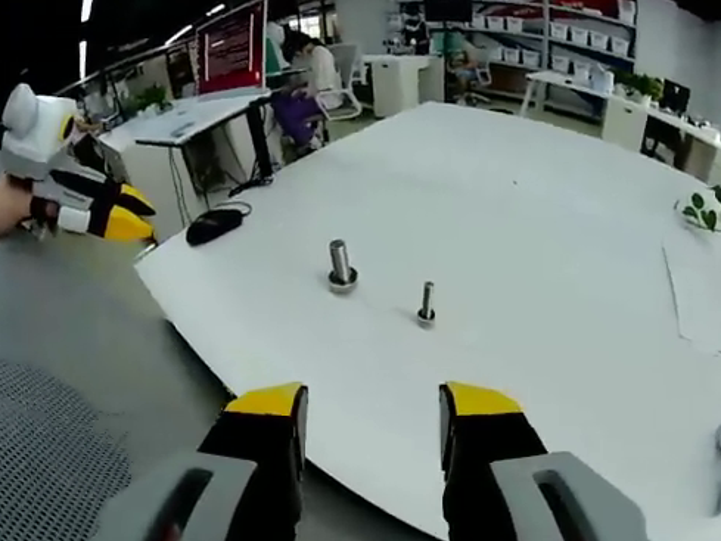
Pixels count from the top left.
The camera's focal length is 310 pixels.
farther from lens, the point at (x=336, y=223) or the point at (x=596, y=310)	the point at (x=336, y=223)
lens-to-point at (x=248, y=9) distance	51.5 cm
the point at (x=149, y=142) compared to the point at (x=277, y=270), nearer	the point at (x=277, y=270)
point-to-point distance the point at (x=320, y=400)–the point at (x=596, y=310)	34.5 cm
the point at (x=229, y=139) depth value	230.0 cm
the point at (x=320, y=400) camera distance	28.2 cm
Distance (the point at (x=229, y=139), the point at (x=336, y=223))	232.8 cm
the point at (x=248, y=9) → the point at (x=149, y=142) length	40.3 cm
